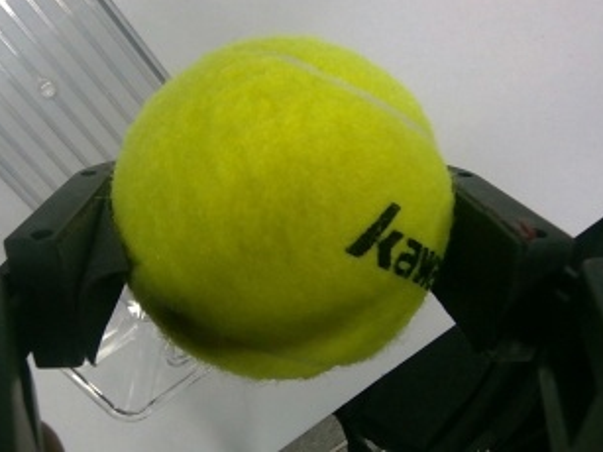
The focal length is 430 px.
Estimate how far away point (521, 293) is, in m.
0.07
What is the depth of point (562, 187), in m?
0.25
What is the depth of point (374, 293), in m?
0.06
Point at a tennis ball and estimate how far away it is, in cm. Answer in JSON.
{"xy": [283, 189], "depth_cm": 5.4}
